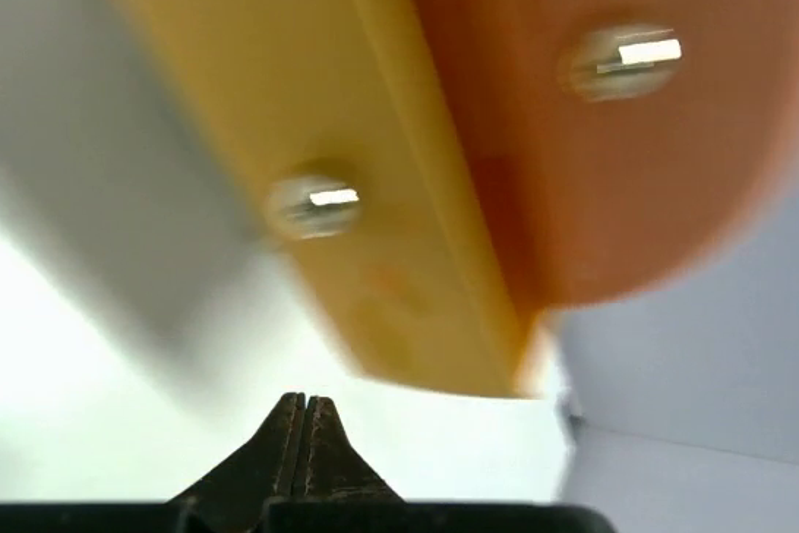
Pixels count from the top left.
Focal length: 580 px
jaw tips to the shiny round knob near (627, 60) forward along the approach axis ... 2.9 in
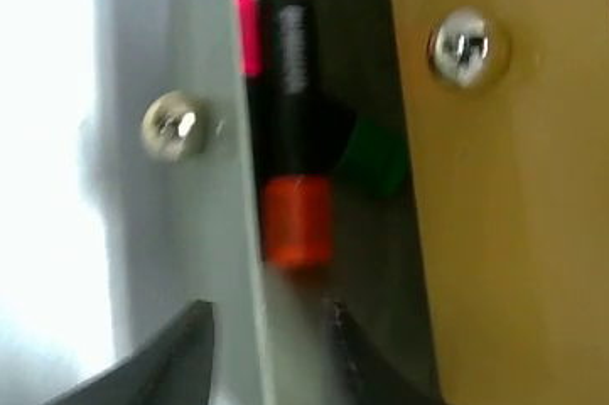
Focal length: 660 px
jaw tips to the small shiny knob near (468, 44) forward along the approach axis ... 3.0 in
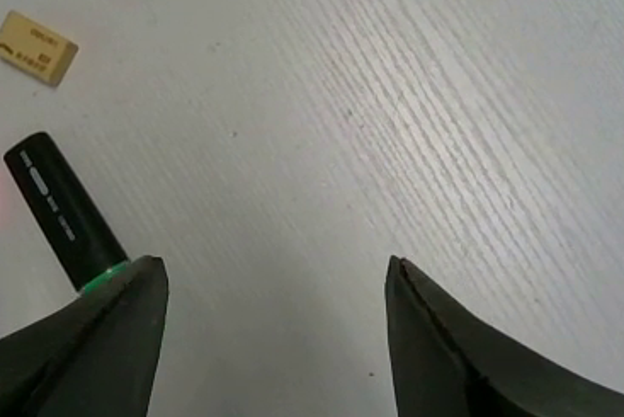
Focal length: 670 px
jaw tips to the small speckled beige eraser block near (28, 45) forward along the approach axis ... 6.5 in
